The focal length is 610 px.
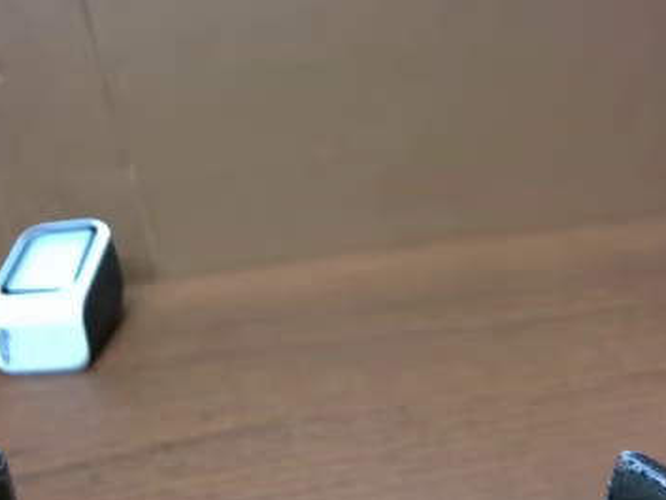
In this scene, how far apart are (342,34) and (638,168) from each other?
0.32 metres

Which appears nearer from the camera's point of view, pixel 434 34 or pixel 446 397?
pixel 446 397

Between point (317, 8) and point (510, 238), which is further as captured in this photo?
point (510, 238)

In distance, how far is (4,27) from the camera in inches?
21.55

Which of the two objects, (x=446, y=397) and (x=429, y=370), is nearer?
(x=446, y=397)

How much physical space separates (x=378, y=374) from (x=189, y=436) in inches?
5.40

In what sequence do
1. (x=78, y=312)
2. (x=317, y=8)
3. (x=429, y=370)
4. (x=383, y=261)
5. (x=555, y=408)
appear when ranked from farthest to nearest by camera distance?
(x=383, y=261), (x=317, y=8), (x=78, y=312), (x=429, y=370), (x=555, y=408)

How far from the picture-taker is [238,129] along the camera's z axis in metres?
0.59

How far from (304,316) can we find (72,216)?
27.5 centimetres

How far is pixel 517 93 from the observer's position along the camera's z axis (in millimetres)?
588

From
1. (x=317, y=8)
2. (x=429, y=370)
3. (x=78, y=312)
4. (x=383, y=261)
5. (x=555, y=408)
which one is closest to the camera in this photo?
(x=555, y=408)

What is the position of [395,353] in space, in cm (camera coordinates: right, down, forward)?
(4.6, 7.7, 45.8)

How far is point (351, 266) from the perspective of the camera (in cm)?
60.8

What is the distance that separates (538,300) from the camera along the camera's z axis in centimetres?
50.2

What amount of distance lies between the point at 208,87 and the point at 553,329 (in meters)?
0.37

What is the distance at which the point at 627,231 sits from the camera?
0.60m

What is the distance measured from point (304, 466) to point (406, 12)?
40.3 cm

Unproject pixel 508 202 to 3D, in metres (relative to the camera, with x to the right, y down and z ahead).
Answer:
(0.177, -0.048, 0.629)

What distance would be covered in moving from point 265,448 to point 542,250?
342mm

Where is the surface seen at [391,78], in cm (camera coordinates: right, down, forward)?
(5.4, -16.1, 57.8)

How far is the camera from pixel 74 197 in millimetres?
610

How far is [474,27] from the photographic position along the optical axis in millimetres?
563

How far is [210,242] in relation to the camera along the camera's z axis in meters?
0.63
